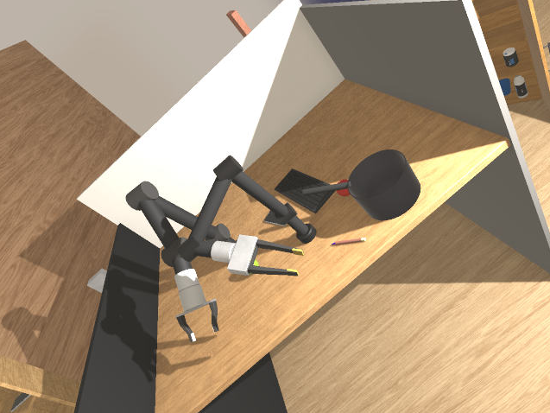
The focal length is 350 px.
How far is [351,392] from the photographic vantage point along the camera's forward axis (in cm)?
168.7

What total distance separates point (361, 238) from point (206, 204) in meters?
0.481

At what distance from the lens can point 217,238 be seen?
139.2 cm

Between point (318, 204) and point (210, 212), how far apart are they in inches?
19.87

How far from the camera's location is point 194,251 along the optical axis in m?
0.944

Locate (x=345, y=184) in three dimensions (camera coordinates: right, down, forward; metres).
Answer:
(0.231, -0.072, 1.112)

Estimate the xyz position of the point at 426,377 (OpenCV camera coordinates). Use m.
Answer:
(0.678, 0.766, 1.503)

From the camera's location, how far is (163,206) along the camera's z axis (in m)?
1.223

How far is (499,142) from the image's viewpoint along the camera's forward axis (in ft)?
3.126

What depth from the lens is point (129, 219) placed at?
1944mm

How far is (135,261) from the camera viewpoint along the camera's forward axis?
179.1 cm

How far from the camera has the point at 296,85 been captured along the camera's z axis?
183.1cm

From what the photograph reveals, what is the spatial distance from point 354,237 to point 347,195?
194mm

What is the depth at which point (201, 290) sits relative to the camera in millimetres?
1104

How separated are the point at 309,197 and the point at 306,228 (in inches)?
7.76

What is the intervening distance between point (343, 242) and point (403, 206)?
0.223 metres

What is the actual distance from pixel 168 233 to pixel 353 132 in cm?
87.0

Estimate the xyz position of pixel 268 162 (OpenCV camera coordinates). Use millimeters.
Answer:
(-30, -237, 1852)
